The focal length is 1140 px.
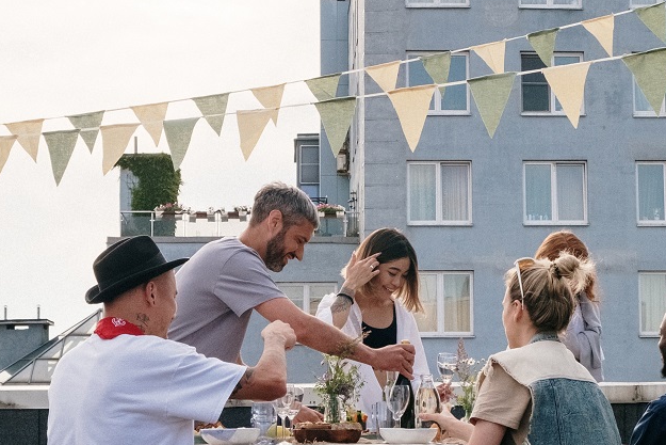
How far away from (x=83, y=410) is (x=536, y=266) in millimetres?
1533

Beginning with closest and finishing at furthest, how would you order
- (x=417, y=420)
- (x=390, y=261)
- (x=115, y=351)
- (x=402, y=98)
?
(x=115, y=351)
(x=417, y=420)
(x=390, y=261)
(x=402, y=98)

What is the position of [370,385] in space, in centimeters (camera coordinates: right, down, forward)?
(18, 78, 544)

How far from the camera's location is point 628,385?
7.92 meters

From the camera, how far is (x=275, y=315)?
4.48 meters

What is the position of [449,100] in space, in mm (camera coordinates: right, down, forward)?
(2609, -2727, 25508)

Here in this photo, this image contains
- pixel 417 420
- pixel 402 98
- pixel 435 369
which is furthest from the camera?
pixel 435 369

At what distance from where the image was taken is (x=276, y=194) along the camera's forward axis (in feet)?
15.7

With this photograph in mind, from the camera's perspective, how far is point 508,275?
393cm

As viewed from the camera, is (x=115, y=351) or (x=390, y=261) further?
(x=390, y=261)

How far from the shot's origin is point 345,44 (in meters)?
36.5

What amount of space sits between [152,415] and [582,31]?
924 inches

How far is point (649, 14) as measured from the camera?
22.3 ft

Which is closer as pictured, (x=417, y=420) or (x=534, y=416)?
(x=534, y=416)

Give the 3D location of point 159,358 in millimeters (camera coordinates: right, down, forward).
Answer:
(-476, 371, 3118)

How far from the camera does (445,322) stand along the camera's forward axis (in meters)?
25.4

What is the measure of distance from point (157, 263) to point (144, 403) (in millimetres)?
456

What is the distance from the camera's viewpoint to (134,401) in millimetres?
3089

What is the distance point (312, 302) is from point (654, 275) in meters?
7.90

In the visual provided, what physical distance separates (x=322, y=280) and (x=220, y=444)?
72.7 feet

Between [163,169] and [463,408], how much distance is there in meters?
22.6

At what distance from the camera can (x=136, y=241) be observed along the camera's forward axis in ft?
11.1

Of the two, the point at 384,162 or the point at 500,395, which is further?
the point at 384,162
